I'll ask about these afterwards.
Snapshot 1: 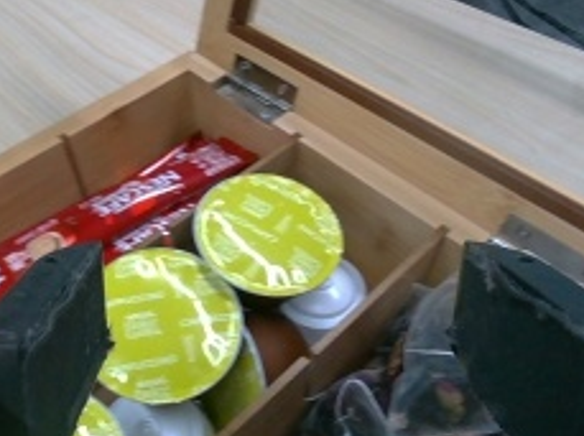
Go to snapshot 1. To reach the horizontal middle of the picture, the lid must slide right.
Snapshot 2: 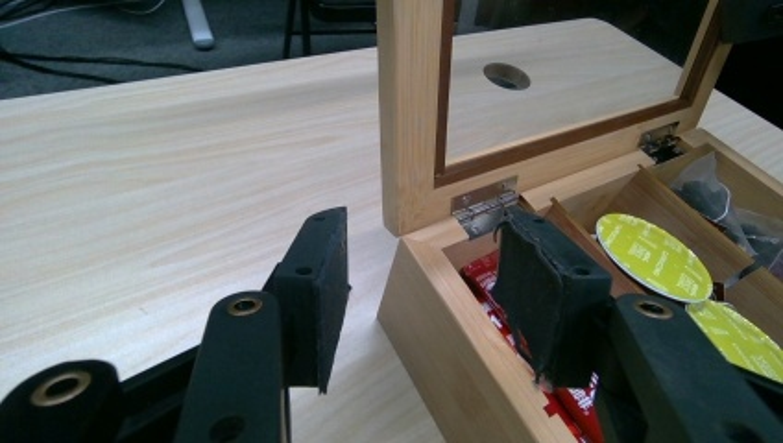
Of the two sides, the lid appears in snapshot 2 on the right.
